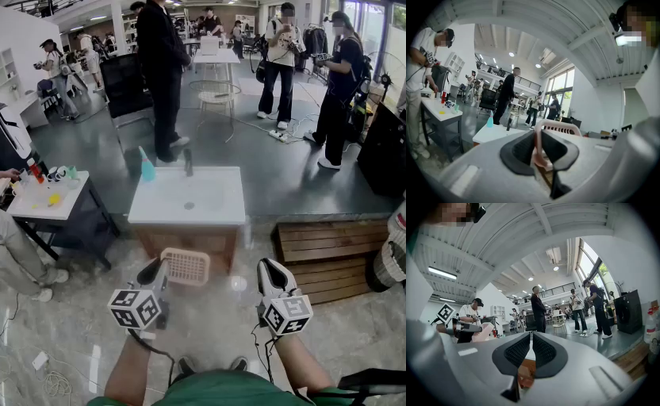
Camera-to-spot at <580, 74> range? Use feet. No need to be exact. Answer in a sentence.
The depth of the spot at <580, 74> is 9 feet.

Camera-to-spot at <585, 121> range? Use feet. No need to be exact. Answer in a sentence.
The depth of the spot at <585, 121> is 7 feet.

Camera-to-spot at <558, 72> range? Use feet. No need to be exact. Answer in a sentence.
The depth of the spot at <558, 72> is 17 feet.

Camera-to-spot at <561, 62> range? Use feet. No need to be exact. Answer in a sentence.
The depth of the spot at <561, 62> is 14 feet.

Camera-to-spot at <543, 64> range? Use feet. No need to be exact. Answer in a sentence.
The depth of the spot at <543, 64> is 19 feet.

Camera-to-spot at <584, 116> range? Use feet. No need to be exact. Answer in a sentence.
The depth of the spot at <584, 116> is 7 feet.

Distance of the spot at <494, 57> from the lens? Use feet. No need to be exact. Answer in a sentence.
The z-distance from the camera to the spot at <494, 57> is 17 feet.

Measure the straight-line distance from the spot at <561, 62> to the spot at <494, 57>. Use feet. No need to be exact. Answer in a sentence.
The distance of the spot at <561, 62> from the spot at <494, 57> is about 24 feet.

